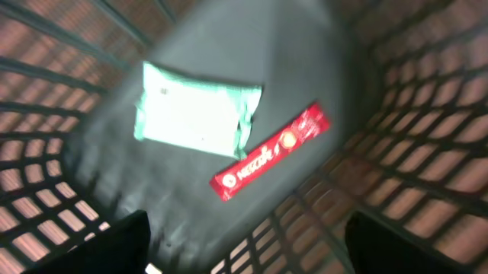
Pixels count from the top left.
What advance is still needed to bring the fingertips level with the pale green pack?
18.5 centimeters
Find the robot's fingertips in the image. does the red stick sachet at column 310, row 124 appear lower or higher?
higher
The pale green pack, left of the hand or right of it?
left
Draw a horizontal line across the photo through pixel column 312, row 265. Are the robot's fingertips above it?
yes
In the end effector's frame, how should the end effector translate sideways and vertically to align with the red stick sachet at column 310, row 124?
right by 7.5 centimeters; down by 4.1 centimeters
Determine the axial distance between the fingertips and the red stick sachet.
19.5 centimeters
